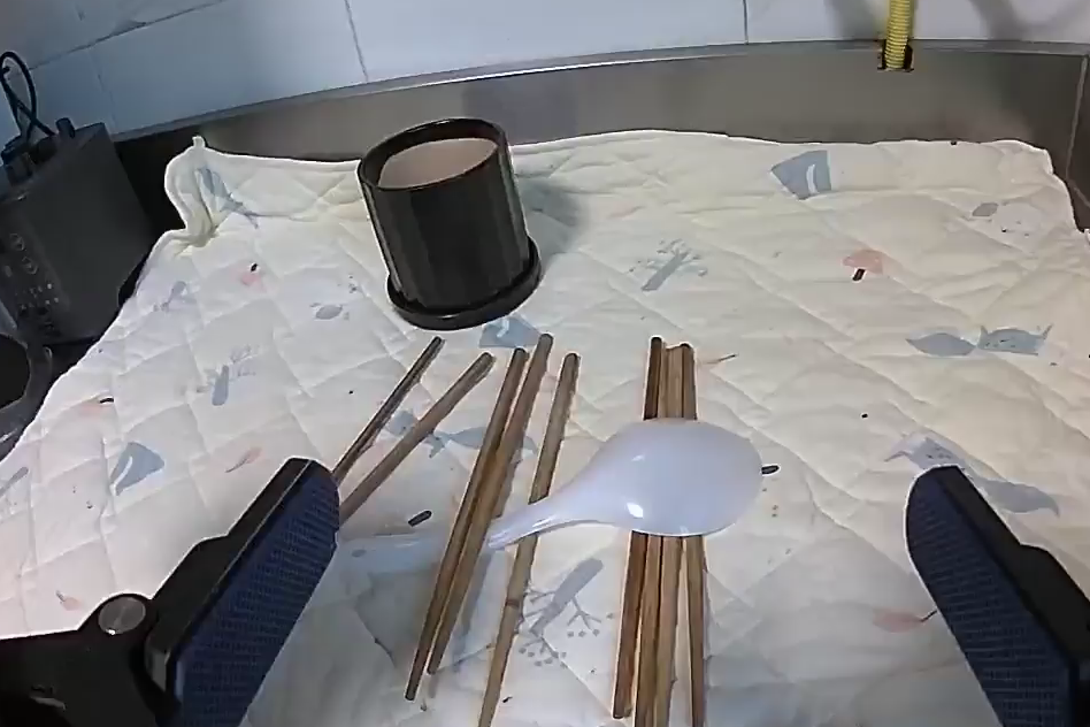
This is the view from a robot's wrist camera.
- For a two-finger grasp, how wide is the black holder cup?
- 9.7 cm
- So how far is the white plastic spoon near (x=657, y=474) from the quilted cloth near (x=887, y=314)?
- 18.8 cm
